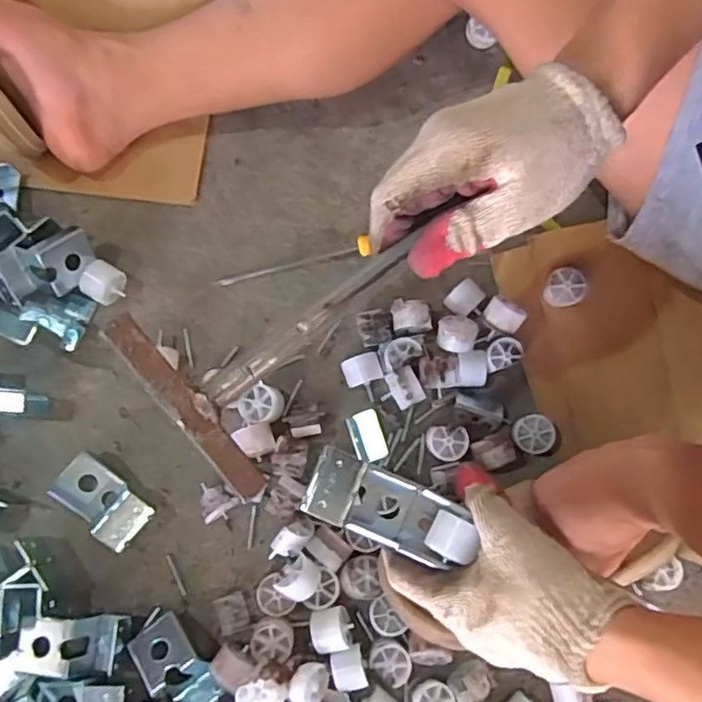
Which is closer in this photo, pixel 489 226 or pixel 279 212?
pixel 489 226

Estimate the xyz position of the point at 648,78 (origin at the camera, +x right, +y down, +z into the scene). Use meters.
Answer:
(0.154, -0.140, 0.331)

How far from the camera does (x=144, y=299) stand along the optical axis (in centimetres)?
59.3

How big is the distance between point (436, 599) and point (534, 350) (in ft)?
0.944

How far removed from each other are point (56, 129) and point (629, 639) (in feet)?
1.954

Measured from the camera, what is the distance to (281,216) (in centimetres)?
61.7

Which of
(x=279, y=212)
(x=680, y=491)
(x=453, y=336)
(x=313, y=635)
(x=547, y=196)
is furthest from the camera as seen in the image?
(x=279, y=212)

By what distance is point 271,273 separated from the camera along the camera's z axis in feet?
1.967

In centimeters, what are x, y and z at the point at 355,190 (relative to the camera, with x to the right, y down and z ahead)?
(0.5, -15.6, 62.2)

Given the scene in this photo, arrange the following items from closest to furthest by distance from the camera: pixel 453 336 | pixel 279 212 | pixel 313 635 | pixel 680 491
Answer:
pixel 680 491
pixel 313 635
pixel 453 336
pixel 279 212

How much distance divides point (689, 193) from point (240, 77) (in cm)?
39.1

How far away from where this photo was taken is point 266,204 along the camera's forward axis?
62.0 cm

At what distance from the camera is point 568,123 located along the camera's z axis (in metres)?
0.322

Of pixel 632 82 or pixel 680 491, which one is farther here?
pixel 680 491

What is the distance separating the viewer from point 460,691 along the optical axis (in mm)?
503

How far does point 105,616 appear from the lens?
528 millimetres

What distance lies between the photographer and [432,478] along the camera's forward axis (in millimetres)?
548

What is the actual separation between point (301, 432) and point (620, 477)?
0.259 m

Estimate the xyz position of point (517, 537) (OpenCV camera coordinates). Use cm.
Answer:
(9.5, 10.7, 35.3)

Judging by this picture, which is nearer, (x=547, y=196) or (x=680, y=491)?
(x=547, y=196)

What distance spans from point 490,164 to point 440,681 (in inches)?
16.05

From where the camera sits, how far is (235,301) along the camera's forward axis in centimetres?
59.6

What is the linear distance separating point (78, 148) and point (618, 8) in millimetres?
462
